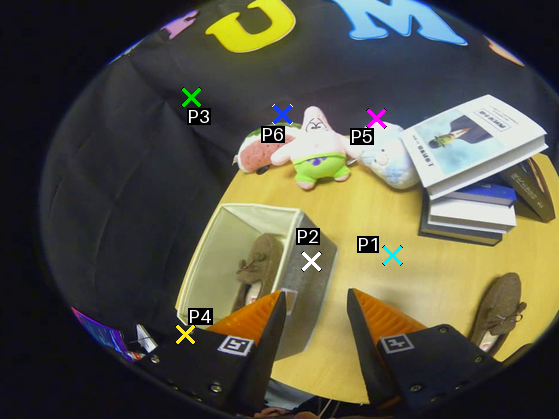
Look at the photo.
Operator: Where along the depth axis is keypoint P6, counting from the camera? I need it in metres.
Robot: 0.654
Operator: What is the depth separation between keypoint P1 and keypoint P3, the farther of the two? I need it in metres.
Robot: 0.391
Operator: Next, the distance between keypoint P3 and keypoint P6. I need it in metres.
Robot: 0.486
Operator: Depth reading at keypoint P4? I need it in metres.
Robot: 0.069
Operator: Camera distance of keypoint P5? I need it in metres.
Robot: 0.508
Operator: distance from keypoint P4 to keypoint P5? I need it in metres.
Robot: 0.710
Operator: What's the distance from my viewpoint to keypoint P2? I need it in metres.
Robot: 0.264
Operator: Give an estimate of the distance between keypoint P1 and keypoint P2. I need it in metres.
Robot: 0.162
